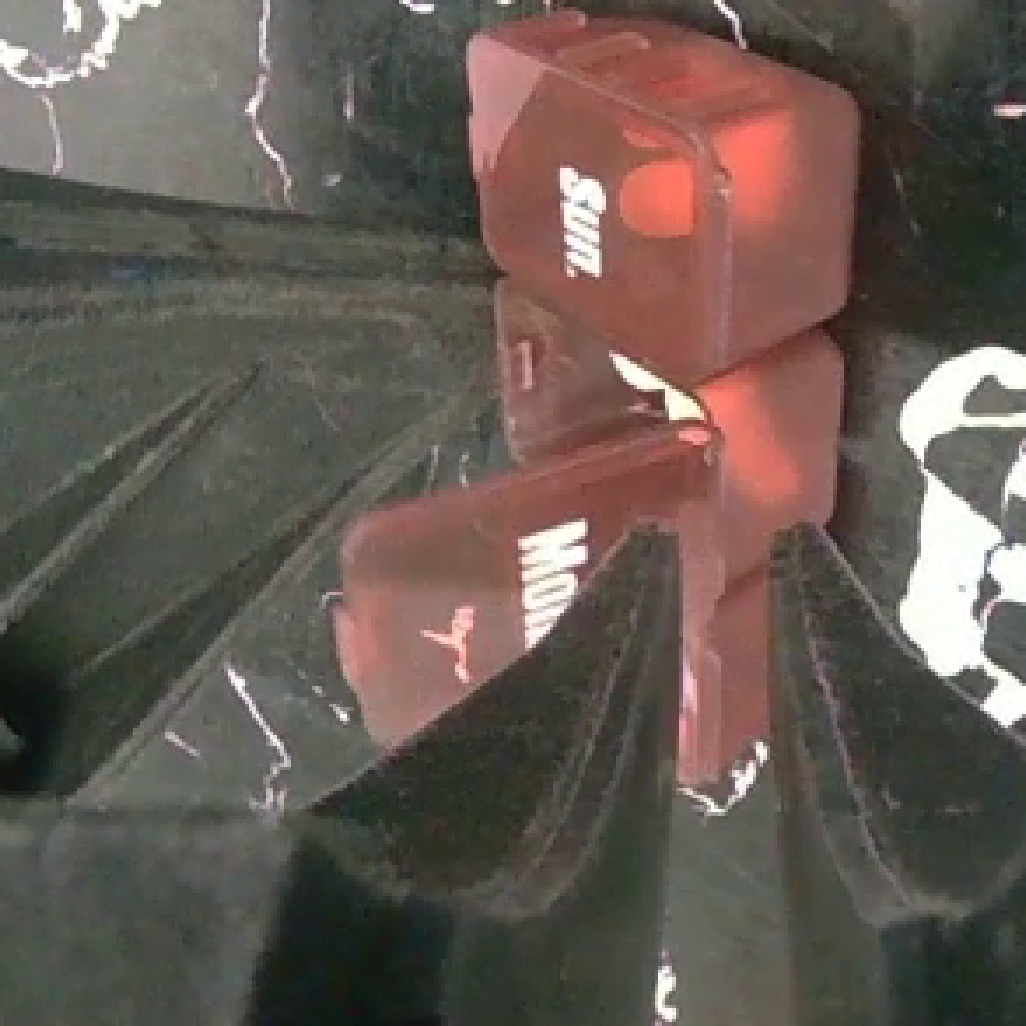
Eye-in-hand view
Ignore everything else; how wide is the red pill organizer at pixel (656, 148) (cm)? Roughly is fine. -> 4cm wide.
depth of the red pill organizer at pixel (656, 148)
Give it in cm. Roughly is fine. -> About 15cm.
